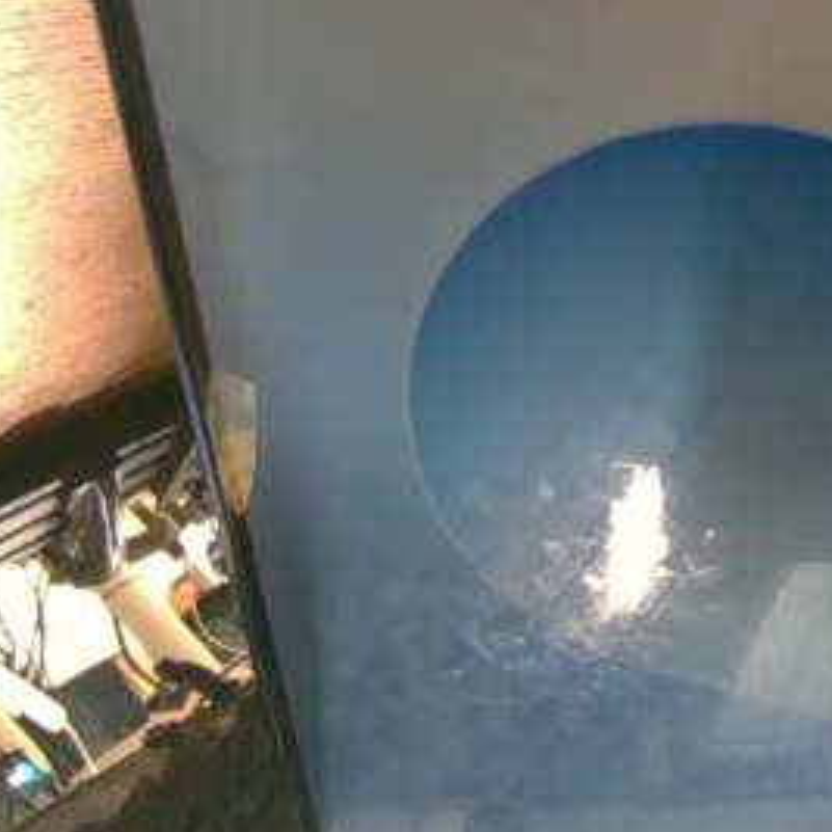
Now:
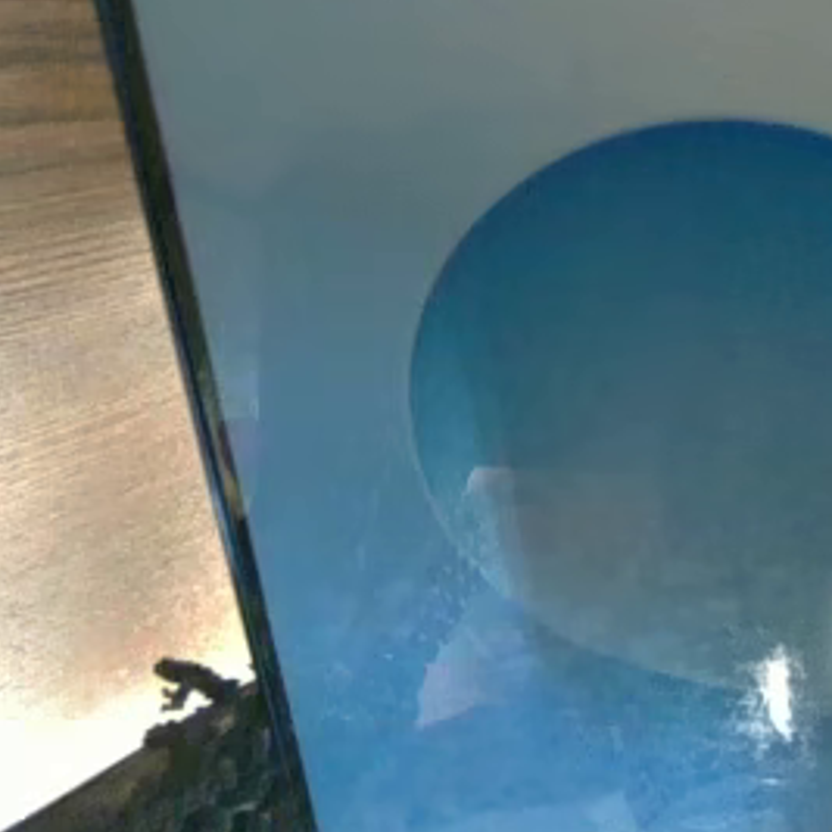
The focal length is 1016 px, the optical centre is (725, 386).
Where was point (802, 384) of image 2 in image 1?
moved
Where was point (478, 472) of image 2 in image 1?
moved
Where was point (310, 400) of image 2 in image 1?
moved
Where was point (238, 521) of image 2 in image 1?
on the gripper
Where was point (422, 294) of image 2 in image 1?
moved
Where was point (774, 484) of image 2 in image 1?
moved
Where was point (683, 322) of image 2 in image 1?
moved
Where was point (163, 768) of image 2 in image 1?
on the gripper
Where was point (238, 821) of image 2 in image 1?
on the gripper
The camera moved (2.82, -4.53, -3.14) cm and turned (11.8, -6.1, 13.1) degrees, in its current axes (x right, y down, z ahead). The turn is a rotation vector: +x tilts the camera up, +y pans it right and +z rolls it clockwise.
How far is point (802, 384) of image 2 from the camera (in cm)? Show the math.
Match in image 1: it moved, so can't triangulate
Depth: about 7.5 cm
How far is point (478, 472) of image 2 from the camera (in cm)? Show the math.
Match in image 1: it moved, so can't triangulate
Depth: about 7.8 cm
